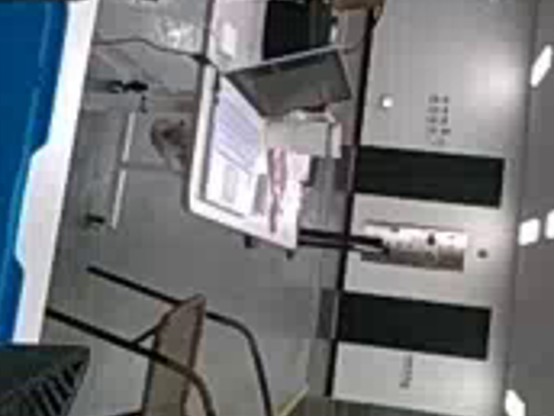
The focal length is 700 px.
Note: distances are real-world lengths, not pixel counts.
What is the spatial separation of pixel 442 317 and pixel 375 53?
3.32 metres

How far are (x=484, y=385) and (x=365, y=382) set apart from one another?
147.2 cm

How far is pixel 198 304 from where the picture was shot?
2126 mm

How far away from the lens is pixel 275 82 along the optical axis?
55.82 inches

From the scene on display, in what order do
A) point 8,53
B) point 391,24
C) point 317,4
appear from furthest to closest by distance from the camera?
point 391,24
point 317,4
point 8,53

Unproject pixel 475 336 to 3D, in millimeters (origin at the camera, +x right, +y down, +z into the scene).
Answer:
(2447, 1581, 8533)

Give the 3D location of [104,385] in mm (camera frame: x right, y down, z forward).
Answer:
(-649, 673, 2770)

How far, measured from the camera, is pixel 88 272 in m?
2.52

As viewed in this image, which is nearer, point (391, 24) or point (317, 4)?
point (317, 4)

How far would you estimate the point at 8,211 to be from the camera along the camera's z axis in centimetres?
49.7

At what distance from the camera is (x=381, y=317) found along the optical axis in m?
8.66

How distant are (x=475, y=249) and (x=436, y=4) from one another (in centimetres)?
287.3

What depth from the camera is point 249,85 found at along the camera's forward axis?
56.10 inches

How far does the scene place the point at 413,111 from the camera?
794.3cm

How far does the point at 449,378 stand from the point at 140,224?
6.64 meters

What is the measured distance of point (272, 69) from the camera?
134.5cm

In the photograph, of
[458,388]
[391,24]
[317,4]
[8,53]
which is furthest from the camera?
[458,388]

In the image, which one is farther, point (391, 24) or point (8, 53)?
point (391, 24)

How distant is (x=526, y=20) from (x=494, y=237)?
2.51m

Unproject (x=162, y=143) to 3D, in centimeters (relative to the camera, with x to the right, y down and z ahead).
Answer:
(-27.6, -16.0, 173.7)

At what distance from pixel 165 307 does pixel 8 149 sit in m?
2.86

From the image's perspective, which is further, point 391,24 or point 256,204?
point 391,24

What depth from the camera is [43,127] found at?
511 millimetres
